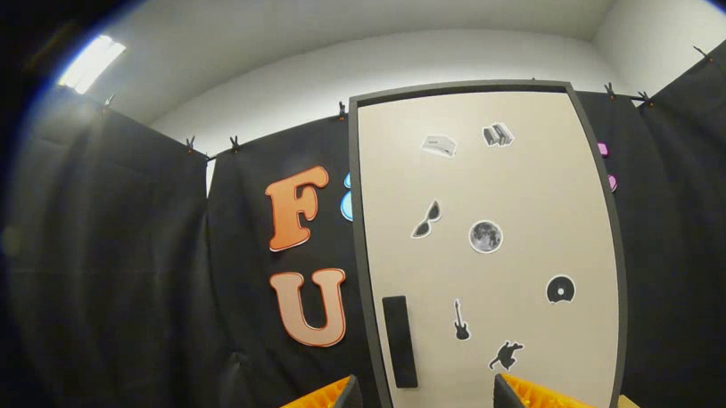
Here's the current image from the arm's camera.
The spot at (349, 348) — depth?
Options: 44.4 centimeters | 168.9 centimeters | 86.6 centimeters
86.6 centimeters
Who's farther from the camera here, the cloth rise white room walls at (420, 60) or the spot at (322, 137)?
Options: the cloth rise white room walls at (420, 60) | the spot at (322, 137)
the cloth rise white room walls at (420, 60)
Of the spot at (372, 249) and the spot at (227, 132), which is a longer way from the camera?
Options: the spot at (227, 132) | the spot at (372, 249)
the spot at (227, 132)
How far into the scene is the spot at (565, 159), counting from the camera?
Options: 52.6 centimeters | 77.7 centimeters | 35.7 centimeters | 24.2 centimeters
35.7 centimeters
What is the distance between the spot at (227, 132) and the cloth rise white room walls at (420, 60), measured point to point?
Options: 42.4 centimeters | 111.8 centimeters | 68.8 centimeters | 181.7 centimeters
111.8 centimeters
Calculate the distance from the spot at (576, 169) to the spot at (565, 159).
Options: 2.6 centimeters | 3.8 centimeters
2.6 centimeters
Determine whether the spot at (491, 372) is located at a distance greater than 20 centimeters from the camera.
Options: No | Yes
Yes
